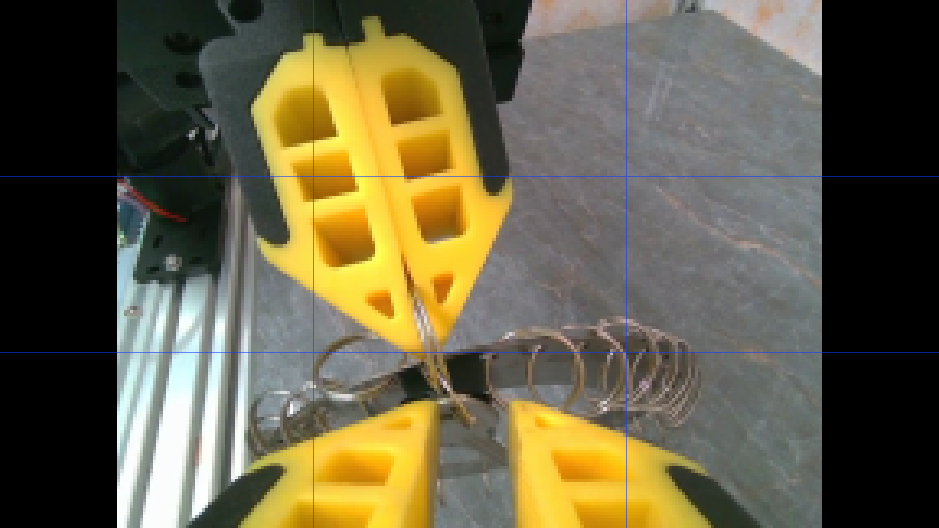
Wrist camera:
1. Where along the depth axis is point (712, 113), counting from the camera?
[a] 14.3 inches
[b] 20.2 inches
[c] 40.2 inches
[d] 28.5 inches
b
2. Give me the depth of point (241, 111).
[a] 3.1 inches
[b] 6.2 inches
a
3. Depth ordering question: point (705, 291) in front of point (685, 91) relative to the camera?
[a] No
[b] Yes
b
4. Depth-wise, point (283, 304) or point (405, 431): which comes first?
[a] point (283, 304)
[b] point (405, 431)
b
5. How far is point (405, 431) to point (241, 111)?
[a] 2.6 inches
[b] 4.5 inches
a
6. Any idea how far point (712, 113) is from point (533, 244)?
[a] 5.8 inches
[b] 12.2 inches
b
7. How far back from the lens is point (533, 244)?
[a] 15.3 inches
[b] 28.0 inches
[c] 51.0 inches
a
